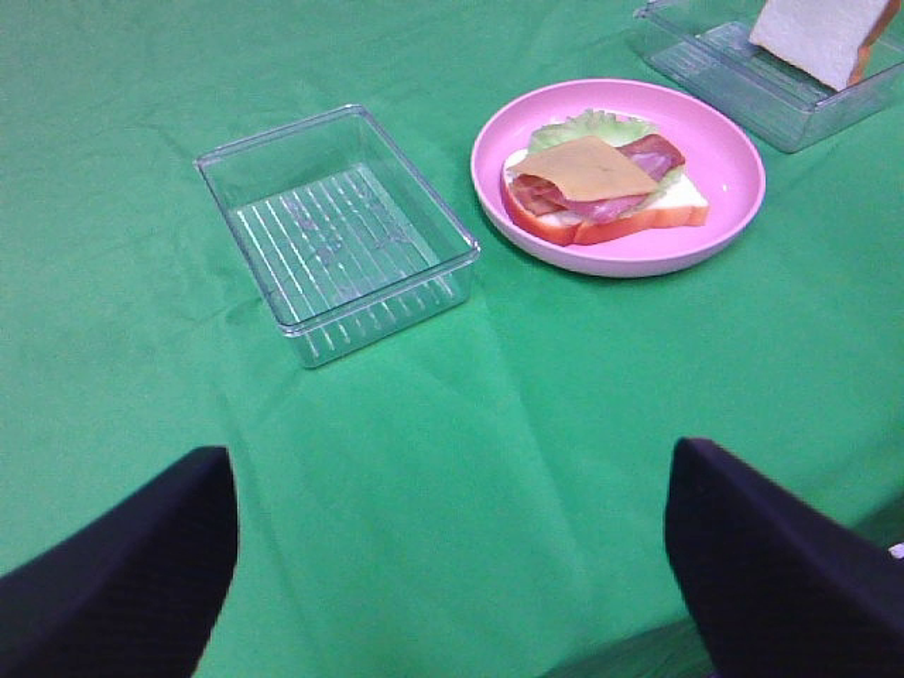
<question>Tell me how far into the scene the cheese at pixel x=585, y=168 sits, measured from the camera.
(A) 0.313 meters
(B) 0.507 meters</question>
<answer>(B)</answer>
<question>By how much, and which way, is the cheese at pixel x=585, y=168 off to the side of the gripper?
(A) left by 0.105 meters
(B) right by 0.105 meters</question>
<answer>(B)</answer>
